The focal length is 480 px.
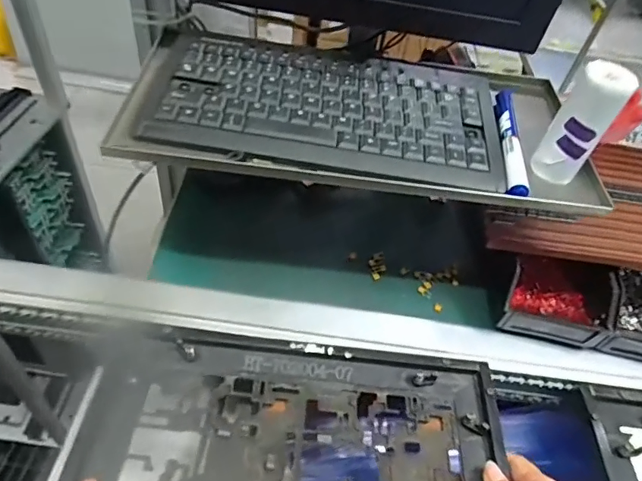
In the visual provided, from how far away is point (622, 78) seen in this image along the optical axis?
0.35 m

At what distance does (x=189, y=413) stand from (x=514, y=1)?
0.43m

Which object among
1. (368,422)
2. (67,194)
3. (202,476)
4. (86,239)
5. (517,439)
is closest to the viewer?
(202,476)

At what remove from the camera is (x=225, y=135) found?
0.38 meters

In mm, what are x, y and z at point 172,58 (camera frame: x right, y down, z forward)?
(-132, -161, 426)

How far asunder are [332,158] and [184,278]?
22.6 cm

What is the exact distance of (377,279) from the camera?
50.9 centimetres

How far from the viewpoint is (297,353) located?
426 millimetres

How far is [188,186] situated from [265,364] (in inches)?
8.43

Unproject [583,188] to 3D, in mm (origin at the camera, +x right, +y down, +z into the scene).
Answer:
(225, -45, 412)

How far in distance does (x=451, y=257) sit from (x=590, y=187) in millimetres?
191

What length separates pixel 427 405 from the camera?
414mm

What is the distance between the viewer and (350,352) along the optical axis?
438 millimetres

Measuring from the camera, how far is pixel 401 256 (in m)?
0.61

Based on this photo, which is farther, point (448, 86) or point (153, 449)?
point (448, 86)

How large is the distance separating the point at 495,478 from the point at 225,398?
8.66 inches

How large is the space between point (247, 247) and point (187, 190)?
0.09m

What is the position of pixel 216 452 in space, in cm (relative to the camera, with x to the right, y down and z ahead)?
(-8.1, 16.5, 37.2)

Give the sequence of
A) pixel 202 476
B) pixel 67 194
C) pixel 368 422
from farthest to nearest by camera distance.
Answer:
pixel 67 194 > pixel 368 422 > pixel 202 476

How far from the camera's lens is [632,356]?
0.47 m

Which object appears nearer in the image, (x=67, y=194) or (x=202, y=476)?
(x=202, y=476)

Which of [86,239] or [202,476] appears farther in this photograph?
[86,239]

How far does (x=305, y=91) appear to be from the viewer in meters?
0.42
